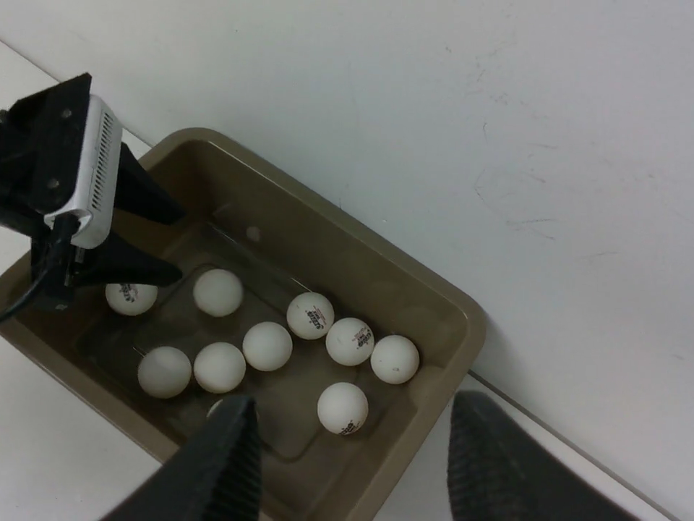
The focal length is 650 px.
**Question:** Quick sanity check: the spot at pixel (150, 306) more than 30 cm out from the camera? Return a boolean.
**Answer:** true

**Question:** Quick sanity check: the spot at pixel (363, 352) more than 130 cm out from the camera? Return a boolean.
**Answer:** false

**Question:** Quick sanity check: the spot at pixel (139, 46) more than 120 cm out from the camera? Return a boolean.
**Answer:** false

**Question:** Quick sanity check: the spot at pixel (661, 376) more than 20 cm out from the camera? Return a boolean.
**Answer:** true

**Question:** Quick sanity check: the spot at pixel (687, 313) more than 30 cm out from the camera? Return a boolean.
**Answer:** true

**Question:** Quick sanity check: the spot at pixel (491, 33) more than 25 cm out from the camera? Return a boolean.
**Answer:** true

